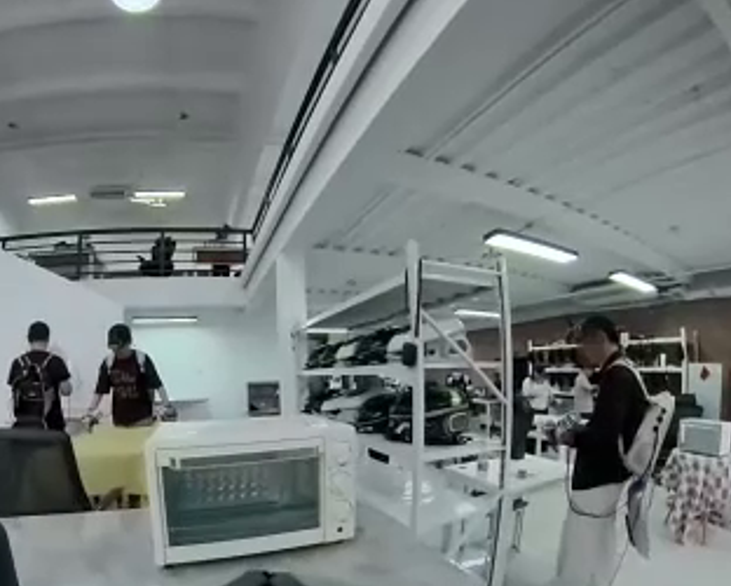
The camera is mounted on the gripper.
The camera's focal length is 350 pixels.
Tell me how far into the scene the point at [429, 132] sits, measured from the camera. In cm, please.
About 237 centimetres
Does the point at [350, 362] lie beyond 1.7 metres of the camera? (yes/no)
Yes
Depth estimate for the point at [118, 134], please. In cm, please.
About 556 centimetres
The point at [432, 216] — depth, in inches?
About 141 inches
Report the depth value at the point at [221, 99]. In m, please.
About 5.64 metres
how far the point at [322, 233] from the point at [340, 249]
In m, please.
About 0.99 metres
